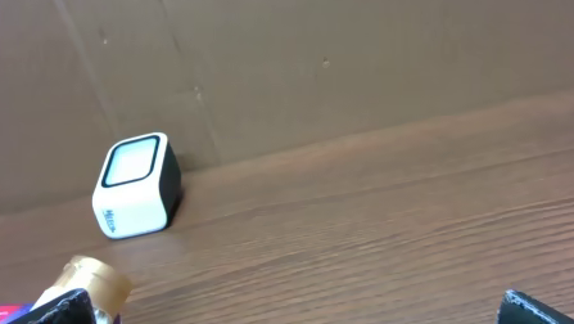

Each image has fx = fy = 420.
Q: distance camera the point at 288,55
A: 593 mm
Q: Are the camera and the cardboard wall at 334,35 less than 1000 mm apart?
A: Yes
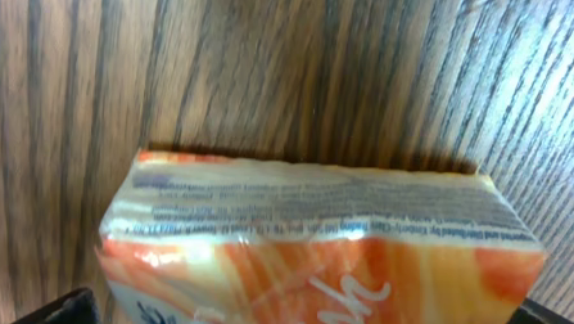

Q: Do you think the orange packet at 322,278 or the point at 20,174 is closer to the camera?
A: The orange packet at 322,278
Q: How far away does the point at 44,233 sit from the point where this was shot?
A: 99 mm
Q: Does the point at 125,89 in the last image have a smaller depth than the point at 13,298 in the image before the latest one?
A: Yes
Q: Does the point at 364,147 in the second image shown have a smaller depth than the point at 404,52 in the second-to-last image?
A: Yes
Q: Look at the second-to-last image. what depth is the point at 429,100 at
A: 613 mm
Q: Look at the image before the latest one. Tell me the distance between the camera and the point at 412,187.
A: 463 mm
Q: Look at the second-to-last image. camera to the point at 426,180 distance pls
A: 469 mm
